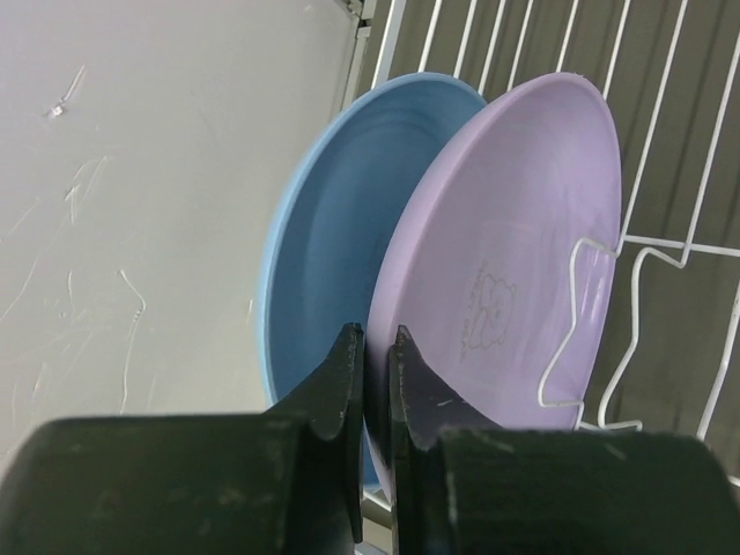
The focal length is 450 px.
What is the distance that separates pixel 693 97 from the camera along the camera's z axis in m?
0.258

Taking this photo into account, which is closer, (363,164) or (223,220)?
(363,164)

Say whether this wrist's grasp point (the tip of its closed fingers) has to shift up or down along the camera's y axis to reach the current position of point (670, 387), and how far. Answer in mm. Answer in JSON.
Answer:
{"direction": "down", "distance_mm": 43}

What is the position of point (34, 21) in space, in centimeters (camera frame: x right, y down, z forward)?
(-20.1, -15.1, 26.3)

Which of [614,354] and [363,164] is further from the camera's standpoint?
[614,354]

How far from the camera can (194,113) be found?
35.4 centimetres

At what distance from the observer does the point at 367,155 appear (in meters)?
0.189

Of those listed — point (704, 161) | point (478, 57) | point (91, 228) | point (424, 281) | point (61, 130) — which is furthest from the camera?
point (478, 57)

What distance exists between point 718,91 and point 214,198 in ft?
1.174

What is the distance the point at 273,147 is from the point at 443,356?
1.060 ft

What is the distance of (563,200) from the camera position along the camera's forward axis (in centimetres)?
19.2

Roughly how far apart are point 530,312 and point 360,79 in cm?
30.4

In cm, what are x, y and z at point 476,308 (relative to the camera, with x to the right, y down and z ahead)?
(3.9, 1.2, 17.4)

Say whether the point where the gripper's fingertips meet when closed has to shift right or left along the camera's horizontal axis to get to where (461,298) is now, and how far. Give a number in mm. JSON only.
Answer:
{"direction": "right", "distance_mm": 31}

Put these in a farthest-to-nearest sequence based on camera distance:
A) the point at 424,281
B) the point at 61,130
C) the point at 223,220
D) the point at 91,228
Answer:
1. the point at 223,220
2. the point at 91,228
3. the point at 61,130
4. the point at 424,281

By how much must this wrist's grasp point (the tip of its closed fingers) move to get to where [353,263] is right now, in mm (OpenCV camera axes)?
(-11, -26, 50)

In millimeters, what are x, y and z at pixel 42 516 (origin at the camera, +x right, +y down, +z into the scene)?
(-23, 16, 30)

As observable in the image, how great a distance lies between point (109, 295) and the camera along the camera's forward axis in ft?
1.084

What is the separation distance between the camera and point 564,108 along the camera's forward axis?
0.542 ft

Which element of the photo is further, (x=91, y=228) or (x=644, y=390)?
(x=91, y=228)

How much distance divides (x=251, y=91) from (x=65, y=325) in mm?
236

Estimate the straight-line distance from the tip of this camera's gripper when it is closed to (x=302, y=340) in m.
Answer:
0.046

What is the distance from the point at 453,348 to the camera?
167 millimetres

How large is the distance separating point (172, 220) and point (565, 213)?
11.56 inches

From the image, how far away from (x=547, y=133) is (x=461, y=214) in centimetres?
4.9

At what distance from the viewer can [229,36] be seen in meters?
0.364

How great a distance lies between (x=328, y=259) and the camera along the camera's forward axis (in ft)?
0.623
